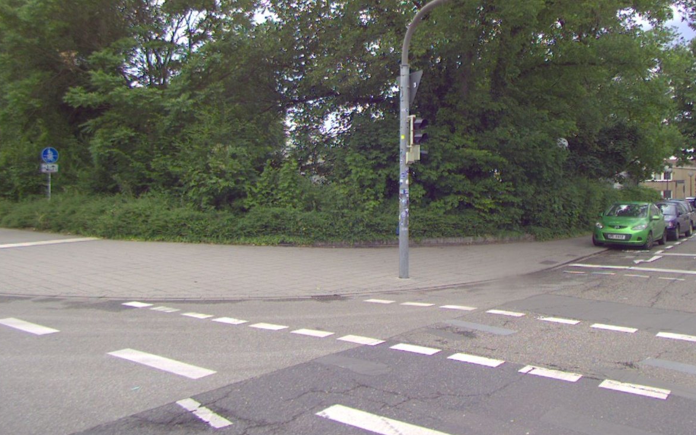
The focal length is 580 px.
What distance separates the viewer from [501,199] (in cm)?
1996

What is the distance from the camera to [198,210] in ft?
56.9

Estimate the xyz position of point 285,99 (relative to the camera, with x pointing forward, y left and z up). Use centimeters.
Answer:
(2524, 273, 492)

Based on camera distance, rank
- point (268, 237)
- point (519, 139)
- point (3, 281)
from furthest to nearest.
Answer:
point (519, 139)
point (268, 237)
point (3, 281)

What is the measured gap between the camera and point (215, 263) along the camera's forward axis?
39.8ft

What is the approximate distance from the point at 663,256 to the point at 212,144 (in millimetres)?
12839

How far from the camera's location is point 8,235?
679 inches

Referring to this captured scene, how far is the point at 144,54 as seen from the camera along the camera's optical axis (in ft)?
84.9

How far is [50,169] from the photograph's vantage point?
24014 millimetres

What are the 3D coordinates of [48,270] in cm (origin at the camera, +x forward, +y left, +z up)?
(1113, 563, -95)

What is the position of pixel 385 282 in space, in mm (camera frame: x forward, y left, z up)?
(10570, -673, -1123)

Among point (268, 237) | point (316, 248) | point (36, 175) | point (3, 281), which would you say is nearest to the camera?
point (3, 281)

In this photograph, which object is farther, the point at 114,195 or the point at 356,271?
the point at 114,195

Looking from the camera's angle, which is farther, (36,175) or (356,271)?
(36,175)

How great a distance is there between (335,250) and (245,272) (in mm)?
3621

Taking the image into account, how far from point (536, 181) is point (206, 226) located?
38.4 ft

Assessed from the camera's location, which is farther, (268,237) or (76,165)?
(76,165)

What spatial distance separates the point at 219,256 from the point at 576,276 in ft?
24.8

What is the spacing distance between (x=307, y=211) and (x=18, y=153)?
57.4 feet

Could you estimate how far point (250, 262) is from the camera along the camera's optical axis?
41.0 ft

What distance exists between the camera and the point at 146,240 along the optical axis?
617 inches

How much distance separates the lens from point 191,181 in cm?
1748

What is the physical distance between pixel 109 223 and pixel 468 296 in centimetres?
1331
